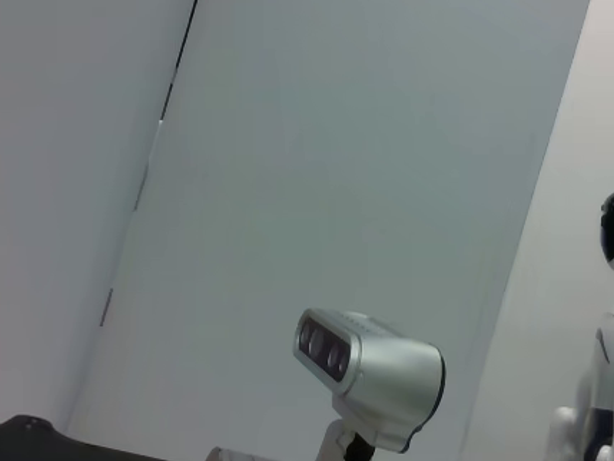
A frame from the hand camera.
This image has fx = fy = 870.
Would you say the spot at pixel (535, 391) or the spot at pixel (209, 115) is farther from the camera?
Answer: spot at pixel (535, 391)
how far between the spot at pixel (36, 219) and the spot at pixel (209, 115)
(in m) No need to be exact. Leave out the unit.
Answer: 0.27
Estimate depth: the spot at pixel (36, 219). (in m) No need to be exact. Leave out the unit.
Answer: 0.73
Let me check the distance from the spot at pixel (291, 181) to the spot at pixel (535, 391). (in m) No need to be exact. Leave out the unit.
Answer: 1.94
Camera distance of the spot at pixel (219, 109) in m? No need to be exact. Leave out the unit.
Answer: 0.93
